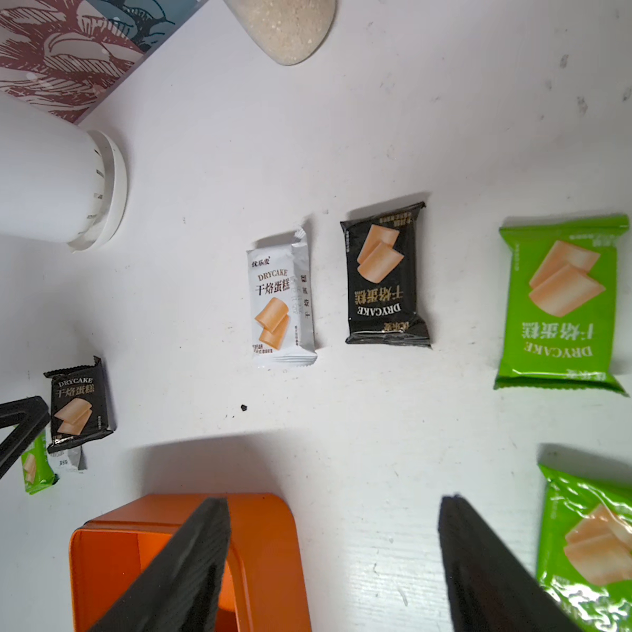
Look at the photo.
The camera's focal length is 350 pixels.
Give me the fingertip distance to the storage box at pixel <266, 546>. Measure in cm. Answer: roughly 16.0 centimeters
